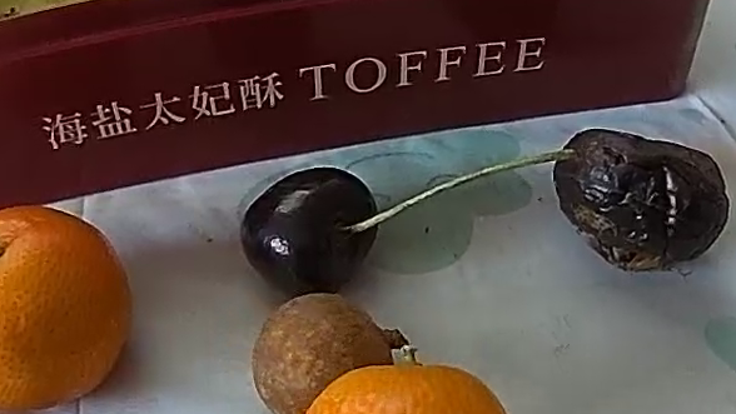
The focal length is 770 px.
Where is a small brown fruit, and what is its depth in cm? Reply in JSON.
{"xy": [314, 339], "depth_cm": 12.8}
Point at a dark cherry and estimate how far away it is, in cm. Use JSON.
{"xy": [301, 244], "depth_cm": 14.5}
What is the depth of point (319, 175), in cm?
15.3
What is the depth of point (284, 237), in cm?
14.5
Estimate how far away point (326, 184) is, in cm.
15.1
